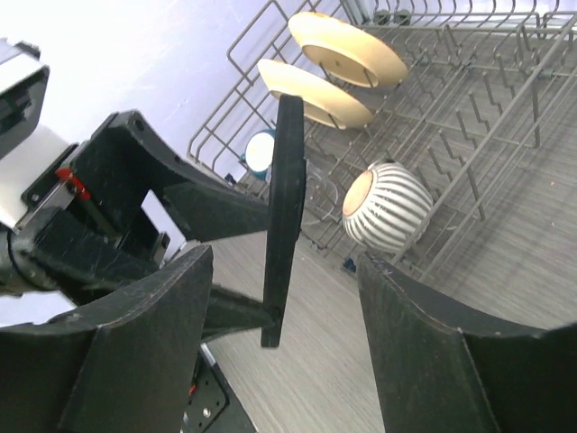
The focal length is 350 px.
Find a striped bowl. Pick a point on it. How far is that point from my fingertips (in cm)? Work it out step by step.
Where the fingertips would meet: pixel (283, 258), depth ≈ 14.9 cm
Striped bowl: pixel (388, 203), depth ≈ 37.3 cm
Ahead = object depth − fingertip depth = 37.3 − 14.9 = 22.4 cm
Right of the fingertips ≈ 10.7 cm
Down from the fingertips ≈ -3.1 cm
Straight-line distance = √(ahead² + right² + down²) = √(22.4² + 10.7² + (-3.1)²) = 25.0 cm
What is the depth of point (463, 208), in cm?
46.5
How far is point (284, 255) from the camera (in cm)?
15.5
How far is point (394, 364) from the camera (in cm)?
9.8
